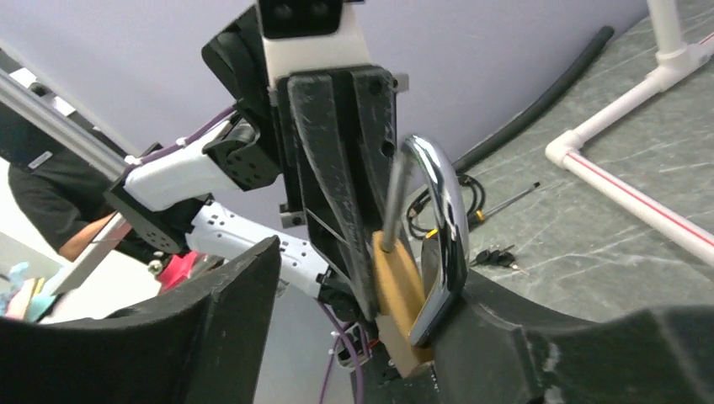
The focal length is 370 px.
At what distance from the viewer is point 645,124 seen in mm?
505

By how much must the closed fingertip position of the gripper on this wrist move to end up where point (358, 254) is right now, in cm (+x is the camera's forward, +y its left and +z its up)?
(2.6, -0.3, -0.7)

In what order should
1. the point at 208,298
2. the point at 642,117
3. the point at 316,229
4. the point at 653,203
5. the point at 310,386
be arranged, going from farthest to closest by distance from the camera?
the point at 310,386 → the point at 642,117 → the point at 653,203 → the point at 316,229 → the point at 208,298

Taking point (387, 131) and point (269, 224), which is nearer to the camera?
point (387, 131)

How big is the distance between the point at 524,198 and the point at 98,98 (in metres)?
0.767

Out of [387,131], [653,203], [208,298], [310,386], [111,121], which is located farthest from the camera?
[111,121]

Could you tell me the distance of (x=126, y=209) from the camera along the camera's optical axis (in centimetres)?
45.0

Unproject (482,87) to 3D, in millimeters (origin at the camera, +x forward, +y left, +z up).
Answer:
(714, -232, 220)

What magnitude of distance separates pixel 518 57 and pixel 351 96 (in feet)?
2.038

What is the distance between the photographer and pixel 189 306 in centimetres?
7.8

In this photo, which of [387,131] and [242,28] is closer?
[387,131]

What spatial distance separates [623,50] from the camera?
0.639 meters

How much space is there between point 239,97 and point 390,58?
450 millimetres

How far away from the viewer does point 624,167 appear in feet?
1.584

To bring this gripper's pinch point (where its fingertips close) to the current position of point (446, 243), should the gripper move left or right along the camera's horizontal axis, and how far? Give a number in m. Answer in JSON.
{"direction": "right", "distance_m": 0.027}

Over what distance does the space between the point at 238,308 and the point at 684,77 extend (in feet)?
2.172

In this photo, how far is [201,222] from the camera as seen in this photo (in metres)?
0.492

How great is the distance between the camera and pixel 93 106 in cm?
67.3

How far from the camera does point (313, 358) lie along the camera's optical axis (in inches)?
24.72

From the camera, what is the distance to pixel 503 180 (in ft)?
2.033

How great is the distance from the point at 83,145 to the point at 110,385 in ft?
2.438

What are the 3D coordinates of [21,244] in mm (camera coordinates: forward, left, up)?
(2565, 2427, -313)

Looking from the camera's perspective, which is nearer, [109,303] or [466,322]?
[466,322]

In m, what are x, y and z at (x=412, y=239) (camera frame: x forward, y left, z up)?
(0.668, -0.090, -0.071)

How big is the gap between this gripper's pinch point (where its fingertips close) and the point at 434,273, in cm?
4.1

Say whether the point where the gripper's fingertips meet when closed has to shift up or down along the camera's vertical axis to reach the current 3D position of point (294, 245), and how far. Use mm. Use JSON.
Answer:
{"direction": "down", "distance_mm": 43}
